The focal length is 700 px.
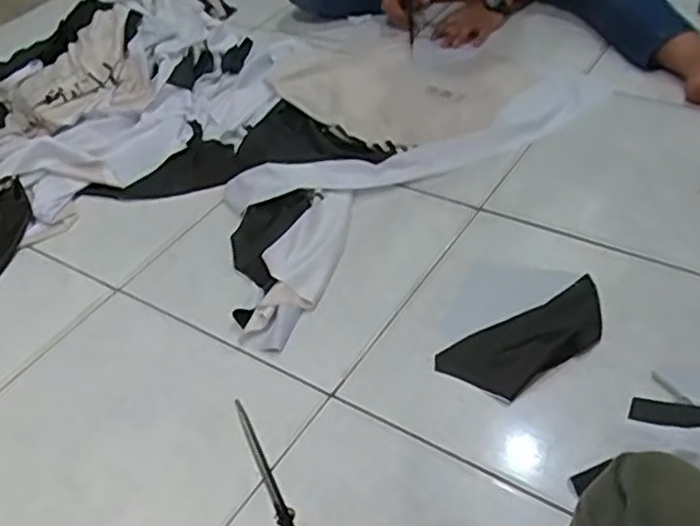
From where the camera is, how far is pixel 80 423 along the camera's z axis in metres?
0.859

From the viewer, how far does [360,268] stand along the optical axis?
1009 millimetres

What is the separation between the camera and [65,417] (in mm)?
868

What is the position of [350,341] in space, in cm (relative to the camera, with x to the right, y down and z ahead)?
(0.0, 10.3, 91.6)

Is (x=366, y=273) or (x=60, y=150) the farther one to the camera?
(x=60, y=150)

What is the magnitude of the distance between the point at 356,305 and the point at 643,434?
0.395 metres

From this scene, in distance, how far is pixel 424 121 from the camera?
1.179 meters

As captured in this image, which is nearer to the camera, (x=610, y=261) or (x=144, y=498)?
(x=144, y=498)

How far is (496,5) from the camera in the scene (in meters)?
1.459

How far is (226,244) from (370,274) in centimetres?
23.3

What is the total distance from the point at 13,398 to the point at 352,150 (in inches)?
25.83

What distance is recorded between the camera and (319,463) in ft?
2.471

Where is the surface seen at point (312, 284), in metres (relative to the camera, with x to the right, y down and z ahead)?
(-0.054, 0.030, 0.984)

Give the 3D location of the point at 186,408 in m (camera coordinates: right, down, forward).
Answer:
(-0.200, 0.177, 0.848)

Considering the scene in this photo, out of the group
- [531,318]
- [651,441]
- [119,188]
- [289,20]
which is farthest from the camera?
[289,20]

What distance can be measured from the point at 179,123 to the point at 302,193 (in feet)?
1.282

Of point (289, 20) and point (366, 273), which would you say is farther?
point (289, 20)

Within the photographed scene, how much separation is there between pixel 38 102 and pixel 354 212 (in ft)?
2.255

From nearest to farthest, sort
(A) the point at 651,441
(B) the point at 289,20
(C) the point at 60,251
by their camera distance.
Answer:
1. (A) the point at 651,441
2. (C) the point at 60,251
3. (B) the point at 289,20

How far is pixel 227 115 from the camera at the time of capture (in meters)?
1.343

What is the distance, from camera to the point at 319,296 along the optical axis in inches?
37.50

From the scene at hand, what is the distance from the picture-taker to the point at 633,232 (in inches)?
39.79

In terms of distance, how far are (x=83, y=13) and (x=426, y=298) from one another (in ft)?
3.608
